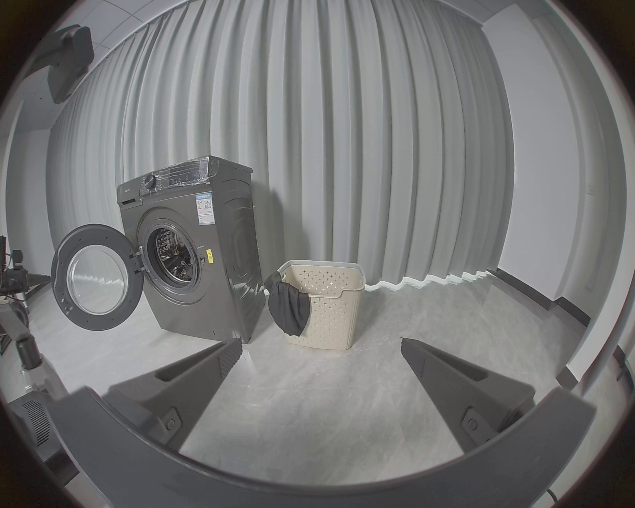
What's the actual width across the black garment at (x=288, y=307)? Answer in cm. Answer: 19.9 centimeters
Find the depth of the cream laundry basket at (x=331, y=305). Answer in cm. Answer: 66.6 centimeters
